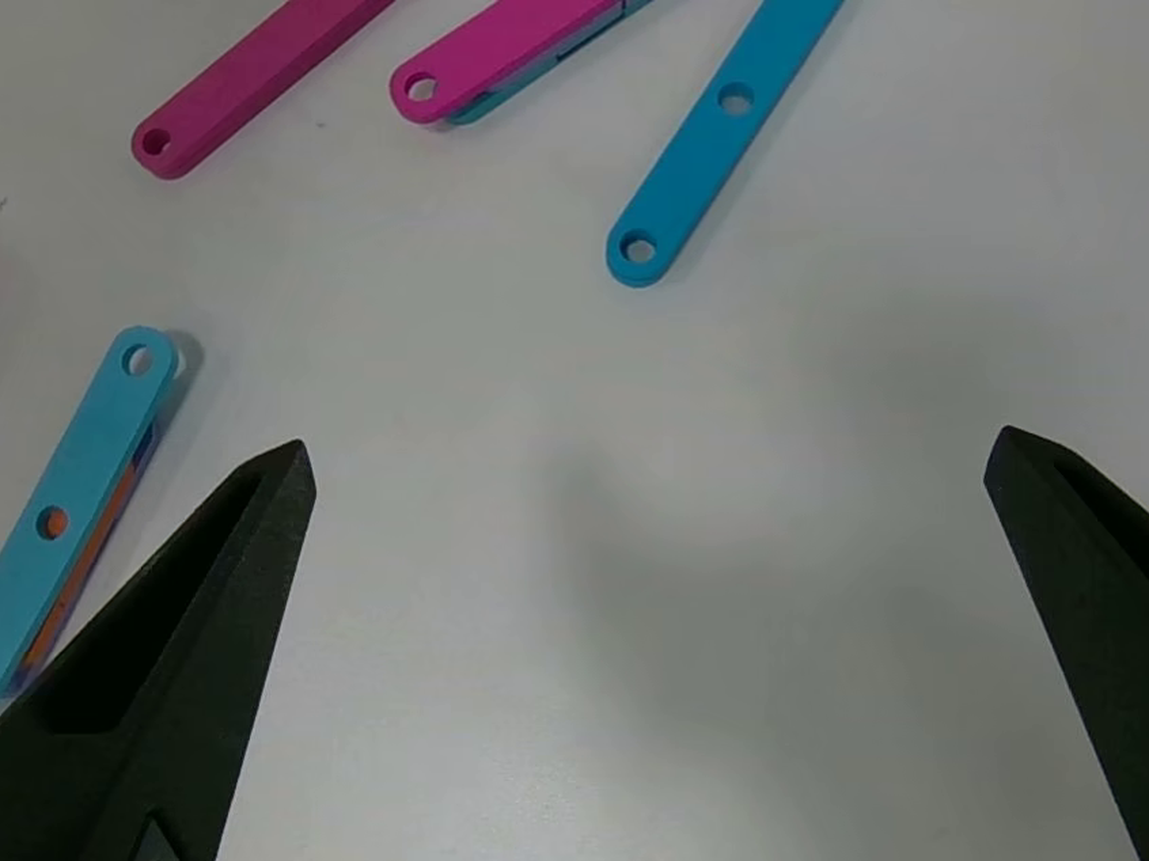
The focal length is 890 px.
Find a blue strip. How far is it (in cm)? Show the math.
Location: (712, 140)
Endpoints: (689, 114), (745, 151)
Size in the image = sqrt((745 - 689)**2 + (151 - 114)**2) = 67 px
Actual size ~ 1.8 cm
Depth = focal length * actual size / size in the image = 890 * 1.8 / 67 = 23.9 cm
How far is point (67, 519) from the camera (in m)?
0.239
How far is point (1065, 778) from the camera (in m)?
0.205
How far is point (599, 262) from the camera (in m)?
0.245
